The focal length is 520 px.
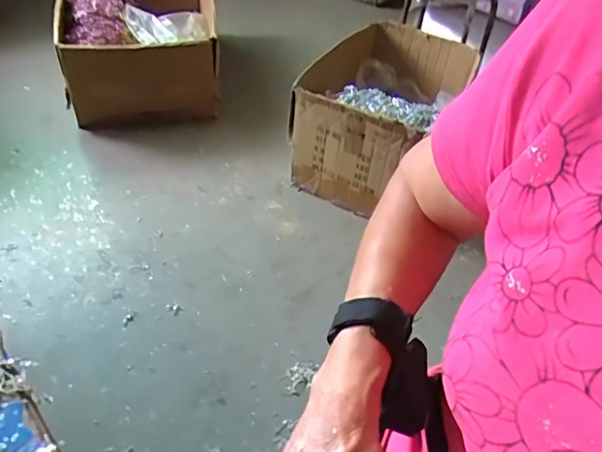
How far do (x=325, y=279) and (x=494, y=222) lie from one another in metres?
1.074

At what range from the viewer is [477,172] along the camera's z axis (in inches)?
12.26

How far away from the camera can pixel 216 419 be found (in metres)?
1.061

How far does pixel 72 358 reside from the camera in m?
1.137

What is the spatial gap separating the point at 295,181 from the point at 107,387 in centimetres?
77.6

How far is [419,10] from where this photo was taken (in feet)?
5.694

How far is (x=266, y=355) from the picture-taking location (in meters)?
1.168

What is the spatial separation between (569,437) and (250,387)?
0.968 m

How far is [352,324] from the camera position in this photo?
13.53 inches

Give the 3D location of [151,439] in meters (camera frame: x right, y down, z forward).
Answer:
(-0.295, 0.422, 1.019)

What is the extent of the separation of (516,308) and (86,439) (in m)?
0.991

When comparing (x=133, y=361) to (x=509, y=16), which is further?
(x=509, y=16)

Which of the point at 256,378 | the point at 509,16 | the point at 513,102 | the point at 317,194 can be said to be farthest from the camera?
the point at 509,16

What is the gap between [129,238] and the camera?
1.408 meters

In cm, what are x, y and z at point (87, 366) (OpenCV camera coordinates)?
(-46.6, 30.6, 112.6)

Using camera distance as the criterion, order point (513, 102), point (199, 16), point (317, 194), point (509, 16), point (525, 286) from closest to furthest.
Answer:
point (525, 286), point (513, 102), point (317, 194), point (199, 16), point (509, 16)

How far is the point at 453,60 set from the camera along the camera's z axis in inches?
62.71

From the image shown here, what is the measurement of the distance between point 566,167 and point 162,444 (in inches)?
39.09

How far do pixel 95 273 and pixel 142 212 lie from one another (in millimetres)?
216

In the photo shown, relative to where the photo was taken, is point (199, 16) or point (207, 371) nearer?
point (207, 371)

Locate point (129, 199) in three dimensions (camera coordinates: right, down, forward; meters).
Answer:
(-0.496, -0.077, 1.485)

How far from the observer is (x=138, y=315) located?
1248mm
